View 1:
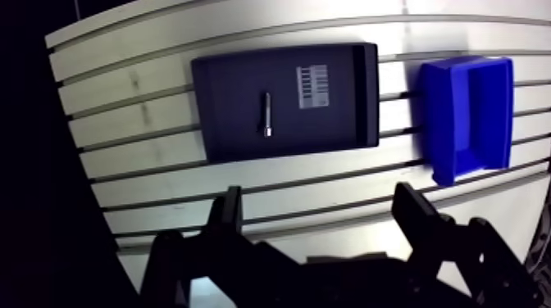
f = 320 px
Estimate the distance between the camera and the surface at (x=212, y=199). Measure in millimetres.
Roughly 428 millimeters.

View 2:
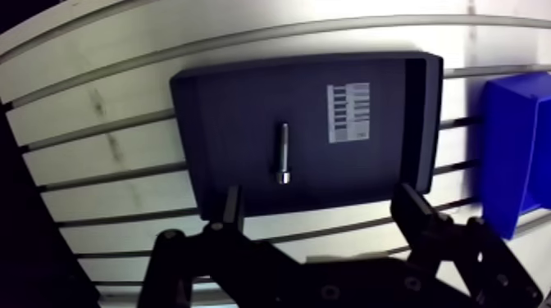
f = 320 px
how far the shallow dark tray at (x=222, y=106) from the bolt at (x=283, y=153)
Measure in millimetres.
I get 62 millimeters.

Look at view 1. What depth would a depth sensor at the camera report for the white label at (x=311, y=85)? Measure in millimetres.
Around 362 millimeters.

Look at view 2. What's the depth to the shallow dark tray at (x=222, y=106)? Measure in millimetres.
249 millimeters.

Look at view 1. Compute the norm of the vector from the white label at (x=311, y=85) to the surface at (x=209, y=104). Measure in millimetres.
Approximately 122 millimeters.

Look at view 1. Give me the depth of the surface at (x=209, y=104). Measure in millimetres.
362 millimeters or so.

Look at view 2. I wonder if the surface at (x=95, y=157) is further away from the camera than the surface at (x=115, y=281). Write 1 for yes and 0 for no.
0

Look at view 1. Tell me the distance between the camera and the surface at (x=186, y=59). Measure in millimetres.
Roughly 354 millimeters.

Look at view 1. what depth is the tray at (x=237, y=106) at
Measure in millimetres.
I'd estimate 372 millimeters.

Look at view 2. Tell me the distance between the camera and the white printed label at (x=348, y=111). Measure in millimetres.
The depth is 251 millimeters.

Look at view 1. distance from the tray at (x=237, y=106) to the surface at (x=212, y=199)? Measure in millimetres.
About 137 millimeters apart.

